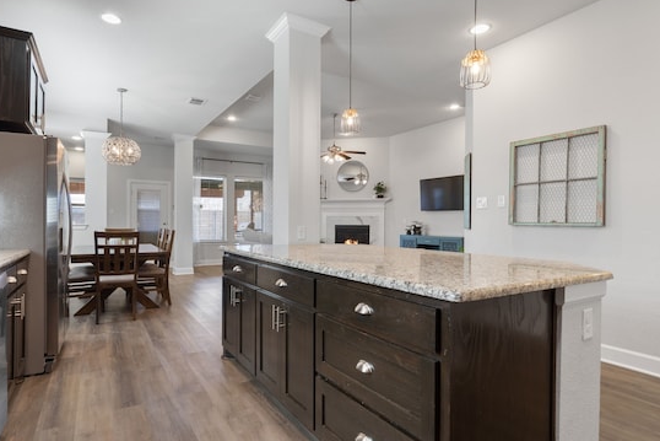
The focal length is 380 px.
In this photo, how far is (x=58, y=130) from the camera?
6422 mm

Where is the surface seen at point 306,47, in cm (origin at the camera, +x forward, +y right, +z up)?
(320, -21, 148)

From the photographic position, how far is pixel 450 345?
1104mm

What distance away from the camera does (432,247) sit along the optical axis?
695 centimetres

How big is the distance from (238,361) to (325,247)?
100cm

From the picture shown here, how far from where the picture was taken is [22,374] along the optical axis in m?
2.50

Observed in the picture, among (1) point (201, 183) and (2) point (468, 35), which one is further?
(1) point (201, 183)

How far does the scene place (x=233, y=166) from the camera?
8769 mm

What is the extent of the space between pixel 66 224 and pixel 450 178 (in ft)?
18.0

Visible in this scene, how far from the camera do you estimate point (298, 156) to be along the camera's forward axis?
126 inches

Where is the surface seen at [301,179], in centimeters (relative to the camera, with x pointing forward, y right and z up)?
(321, -25, 35)

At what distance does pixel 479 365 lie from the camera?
3.84 ft

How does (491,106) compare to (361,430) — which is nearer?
(361,430)

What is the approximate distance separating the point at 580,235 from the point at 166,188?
24.7ft

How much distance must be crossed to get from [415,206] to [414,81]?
3.16 metres

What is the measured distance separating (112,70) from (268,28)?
2.04 meters

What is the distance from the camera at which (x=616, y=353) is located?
2950 millimetres

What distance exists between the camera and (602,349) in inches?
120

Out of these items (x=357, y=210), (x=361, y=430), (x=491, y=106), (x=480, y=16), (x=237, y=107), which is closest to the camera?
(x=361, y=430)

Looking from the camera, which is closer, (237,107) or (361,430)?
(361,430)

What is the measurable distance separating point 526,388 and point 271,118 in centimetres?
595

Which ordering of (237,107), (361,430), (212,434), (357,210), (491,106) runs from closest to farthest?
(361,430)
(212,434)
(491,106)
(237,107)
(357,210)

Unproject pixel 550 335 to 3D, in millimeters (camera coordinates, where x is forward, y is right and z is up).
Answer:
(1395, 787, -412)
